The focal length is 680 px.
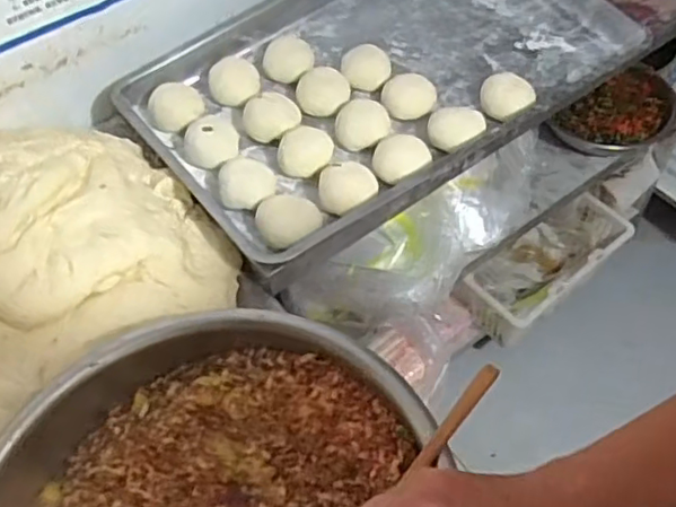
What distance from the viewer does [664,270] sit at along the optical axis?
1.77 metres

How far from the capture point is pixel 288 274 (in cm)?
82.3

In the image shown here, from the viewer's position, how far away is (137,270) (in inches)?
29.17

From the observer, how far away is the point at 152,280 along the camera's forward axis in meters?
0.73

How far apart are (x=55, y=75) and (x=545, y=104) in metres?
0.65

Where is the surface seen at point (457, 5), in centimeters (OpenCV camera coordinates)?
(18.6, -38.4, 104.1)

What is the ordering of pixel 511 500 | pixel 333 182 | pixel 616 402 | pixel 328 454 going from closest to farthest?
pixel 511 500 → pixel 328 454 → pixel 333 182 → pixel 616 402

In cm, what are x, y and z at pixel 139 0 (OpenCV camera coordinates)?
(-27.1, -34.6, 93.9)

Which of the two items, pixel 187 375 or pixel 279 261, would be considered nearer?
pixel 187 375

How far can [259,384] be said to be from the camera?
2.121ft

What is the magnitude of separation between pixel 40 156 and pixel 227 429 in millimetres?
386

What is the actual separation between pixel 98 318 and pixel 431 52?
0.59 m

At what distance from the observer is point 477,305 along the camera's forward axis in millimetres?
1437

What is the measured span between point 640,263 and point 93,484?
1570 millimetres

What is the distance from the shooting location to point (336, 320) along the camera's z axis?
3.590ft

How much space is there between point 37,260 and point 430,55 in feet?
1.96

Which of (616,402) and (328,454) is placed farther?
(616,402)

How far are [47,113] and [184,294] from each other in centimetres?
40.0

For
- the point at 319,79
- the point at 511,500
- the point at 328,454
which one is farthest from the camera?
the point at 319,79

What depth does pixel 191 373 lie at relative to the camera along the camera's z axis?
65.6 centimetres

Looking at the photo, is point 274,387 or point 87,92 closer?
point 274,387

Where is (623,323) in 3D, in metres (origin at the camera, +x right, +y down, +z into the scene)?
(0.708, 0.173, 1.669)

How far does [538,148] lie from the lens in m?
1.29
